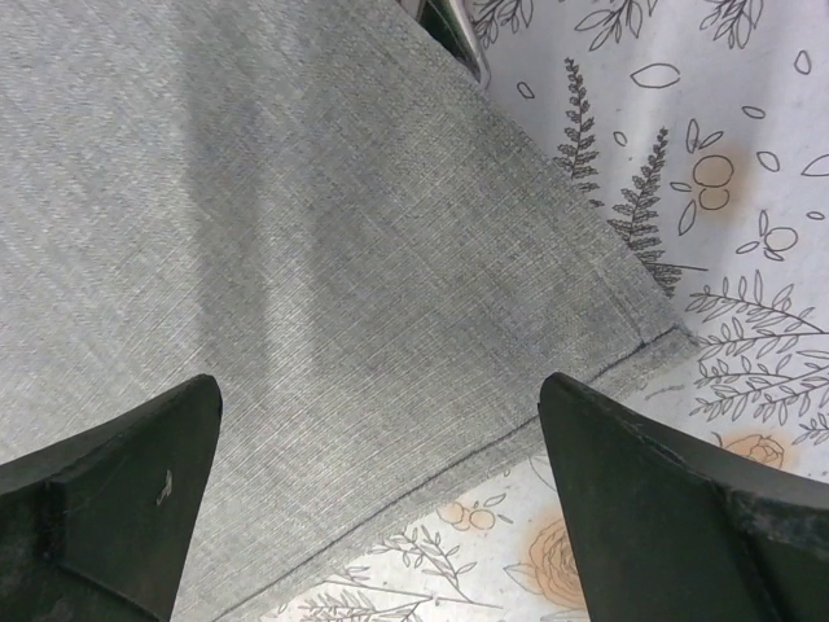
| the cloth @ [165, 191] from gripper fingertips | 0.085 m. |
